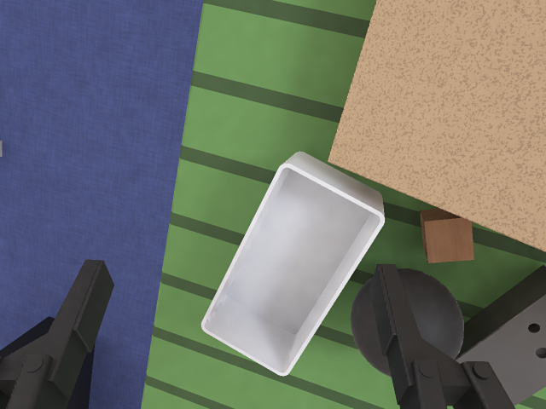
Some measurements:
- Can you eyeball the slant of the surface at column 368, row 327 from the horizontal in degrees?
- About 48 deg
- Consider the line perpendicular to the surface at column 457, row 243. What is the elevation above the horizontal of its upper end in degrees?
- About 90 deg
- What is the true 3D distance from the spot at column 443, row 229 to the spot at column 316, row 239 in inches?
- About 2.8 inches
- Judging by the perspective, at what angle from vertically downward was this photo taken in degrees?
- About 20 deg
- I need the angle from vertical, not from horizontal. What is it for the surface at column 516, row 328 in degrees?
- About 90 deg
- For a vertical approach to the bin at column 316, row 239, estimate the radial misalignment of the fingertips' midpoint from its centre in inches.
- About 1.2 inches
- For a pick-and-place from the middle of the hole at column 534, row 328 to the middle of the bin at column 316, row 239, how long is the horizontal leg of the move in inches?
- About 5.0 inches
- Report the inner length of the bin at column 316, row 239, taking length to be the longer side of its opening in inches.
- About 4.2 inches
